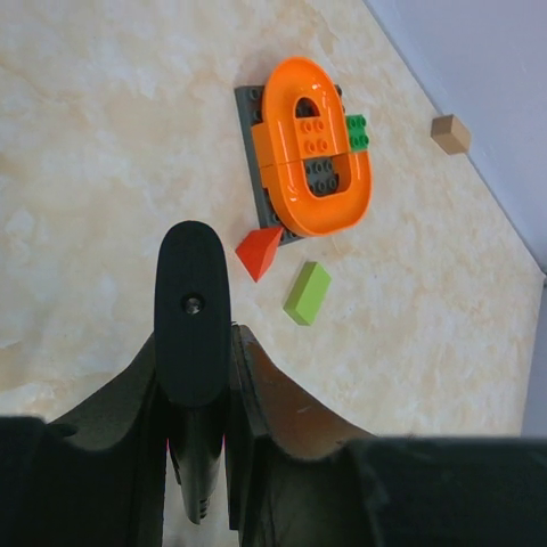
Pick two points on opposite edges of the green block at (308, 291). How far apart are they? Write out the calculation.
Actual size ≈ 5.4 cm
Edge pixels: (295, 322), (320, 266)
Size in pixels = sqrt((320 - 295)^2 + (322 - 266)^2) = 61 px
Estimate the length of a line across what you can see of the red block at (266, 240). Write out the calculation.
Actual size ≈ 4.0 cm
Edge pixels: (245, 267), (278, 226)
Size in pixels = sqrt((278 - 245)^2 + (267 - 226)^2) = 53 px
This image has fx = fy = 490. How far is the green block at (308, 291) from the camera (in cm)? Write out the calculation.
Depth = focal length * actual size / size in pixels = 490 * 5.4 / 61 = 43.4 cm
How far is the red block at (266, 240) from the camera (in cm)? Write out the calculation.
Depth = focal length * actual size / size in pixels = 490 * 4.0 / 53 = 37.0 cm
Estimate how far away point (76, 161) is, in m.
0.298
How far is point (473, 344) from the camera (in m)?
0.650
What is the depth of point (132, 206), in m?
0.322
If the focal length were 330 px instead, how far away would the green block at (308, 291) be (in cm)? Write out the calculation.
Depth = focal length * actual size / size in pixels = 330 * 5.4 / 61 = 29.2 cm
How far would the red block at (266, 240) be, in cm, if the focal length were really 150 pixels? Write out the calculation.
Depth = focal length * actual size / size in pixels = 150 * 4.0 / 53 = 11.3 cm
